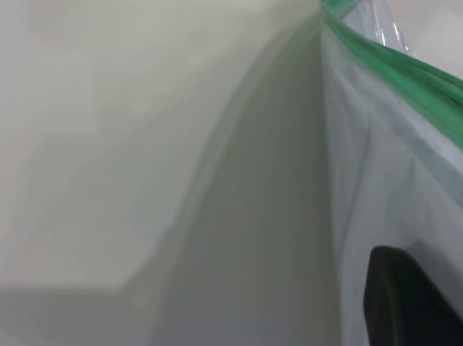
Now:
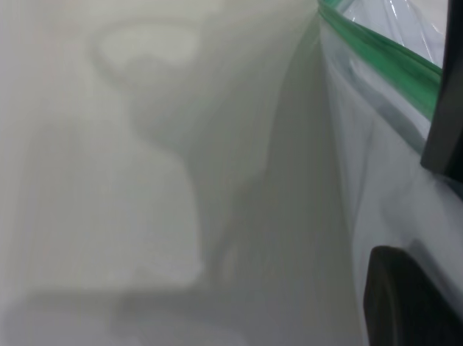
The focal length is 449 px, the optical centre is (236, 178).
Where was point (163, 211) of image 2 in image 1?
[254, 111]
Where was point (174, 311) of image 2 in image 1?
[247, 189]
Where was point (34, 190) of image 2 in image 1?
[160, 51]
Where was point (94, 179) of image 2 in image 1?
[208, 64]
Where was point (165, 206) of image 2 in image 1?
[256, 108]
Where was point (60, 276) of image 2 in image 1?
[165, 125]
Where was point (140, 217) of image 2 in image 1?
[236, 108]
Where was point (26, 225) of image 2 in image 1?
[148, 75]
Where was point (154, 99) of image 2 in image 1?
[266, 25]
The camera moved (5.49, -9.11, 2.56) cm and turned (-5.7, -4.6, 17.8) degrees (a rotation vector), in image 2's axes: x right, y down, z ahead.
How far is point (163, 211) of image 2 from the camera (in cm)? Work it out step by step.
Match in image 1: (254, 111)
Lens distortion: small
With the camera's turn undone = (254, 111) rotated by (5.7, 4.6, -17.8) degrees = (262, 57)
Shift in y = 57 - 211 = -154 px
Pixels from centre = 57 - 178 = -121 px
Depth = (focal length × move down - pixels from centre × move ahead) / shift = (449 × (-9.11) - (-121) × 2.56) / (-154) = (-4090.39 - (-309.76)) / (-154) = -3780.63 / (-154) = 24.5 cm
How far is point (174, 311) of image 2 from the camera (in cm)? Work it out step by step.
Match in image 1: (247, 189)
Lens distortion: small
With the camera's turn undone = (247, 189) rotated by (5.7, 4.6, -17.8) degrees = (279, 135)
Shift in y = 135 - 311 = -176 px
Pixels from centre = 135 - 178 = -43 px
Depth = (focal length × move down - pixels from centre × move ahead) / shift = (449 × (-9.11) - (-43) × 2.56) / (-176) = (-4090.39 - (-110.08)) / (-176) = -3980.31 / (-176) = 22.6 cm
